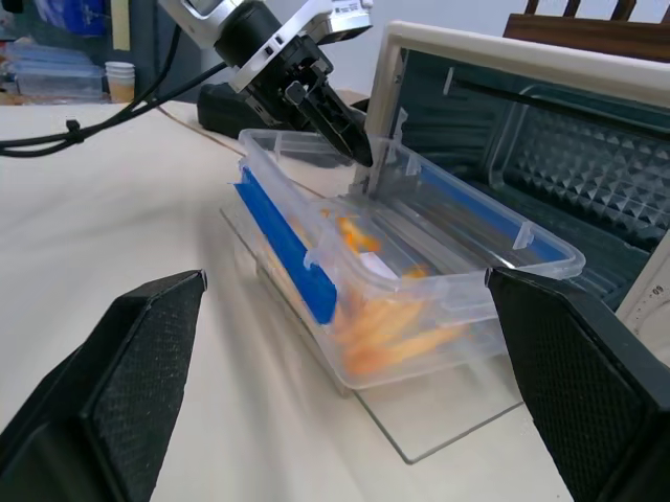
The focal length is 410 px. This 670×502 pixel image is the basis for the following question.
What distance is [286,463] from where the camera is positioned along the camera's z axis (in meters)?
0.192

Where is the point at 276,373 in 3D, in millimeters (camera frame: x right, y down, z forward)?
(-30, 72, 238)

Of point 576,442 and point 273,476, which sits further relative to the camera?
point 273,476

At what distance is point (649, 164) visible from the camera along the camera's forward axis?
0.346m

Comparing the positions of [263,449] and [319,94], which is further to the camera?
[319,94]

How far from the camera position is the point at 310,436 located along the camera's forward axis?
20.6 centimetres

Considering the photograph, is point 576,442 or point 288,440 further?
point 288,440

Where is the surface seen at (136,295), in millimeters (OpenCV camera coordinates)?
(-36, 9, 76)

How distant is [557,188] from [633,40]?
0.199 meters

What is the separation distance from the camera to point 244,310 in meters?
0.280

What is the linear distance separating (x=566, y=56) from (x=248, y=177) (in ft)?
0.679

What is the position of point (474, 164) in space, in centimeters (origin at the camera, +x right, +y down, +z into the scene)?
(16.8, -9.6, 47.7)

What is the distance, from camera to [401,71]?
0.352m

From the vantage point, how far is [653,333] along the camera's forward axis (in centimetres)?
21.3

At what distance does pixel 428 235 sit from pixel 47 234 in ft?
0.990

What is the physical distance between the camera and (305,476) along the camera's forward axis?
0.188 m

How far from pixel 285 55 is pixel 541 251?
0.683 feet

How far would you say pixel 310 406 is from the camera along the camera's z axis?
0.727ft

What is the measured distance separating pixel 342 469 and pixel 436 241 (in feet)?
0.619

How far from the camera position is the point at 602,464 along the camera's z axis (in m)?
0.061

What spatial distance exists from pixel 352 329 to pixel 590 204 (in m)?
0.335

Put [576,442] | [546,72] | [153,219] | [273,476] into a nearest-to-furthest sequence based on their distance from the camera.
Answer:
[576,442] < [273,476] < [546,72] < [153,219]

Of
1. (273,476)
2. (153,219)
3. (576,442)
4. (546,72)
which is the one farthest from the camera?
(153,219)
